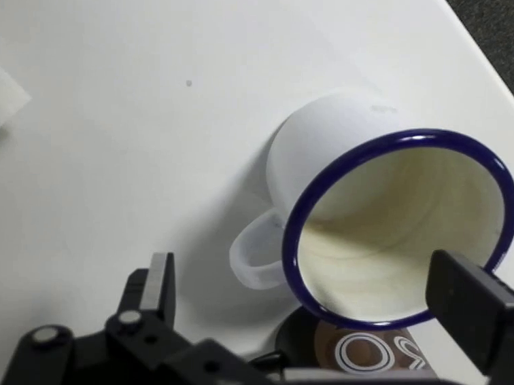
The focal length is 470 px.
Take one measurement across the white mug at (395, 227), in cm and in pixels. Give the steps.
Actual size ≈ 10.6 cm
Edges: (266, 171), (491, 269)
Size in pixels = √((491 - 266)² + (269 - 171)²) = 245 px
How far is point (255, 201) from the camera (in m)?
0.26
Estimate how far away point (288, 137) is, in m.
0.23
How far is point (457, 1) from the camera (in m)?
1.07
